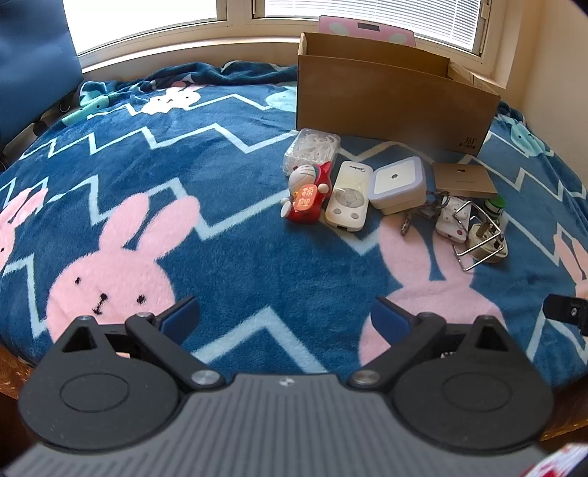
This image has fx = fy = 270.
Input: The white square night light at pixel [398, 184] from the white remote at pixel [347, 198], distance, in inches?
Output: 2.2 in or so.
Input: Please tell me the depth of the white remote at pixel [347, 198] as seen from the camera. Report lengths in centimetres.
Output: It's about 28.8 cm away.
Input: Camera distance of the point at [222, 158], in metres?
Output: 0.363 m, roughly.
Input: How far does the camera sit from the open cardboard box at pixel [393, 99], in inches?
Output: Maybe 13.8 in.
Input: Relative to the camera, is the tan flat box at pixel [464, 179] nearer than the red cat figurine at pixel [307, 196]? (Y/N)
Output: N
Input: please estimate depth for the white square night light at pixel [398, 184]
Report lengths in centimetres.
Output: The white square night light at pixel [398, 184] sits about 26.8 cm away.
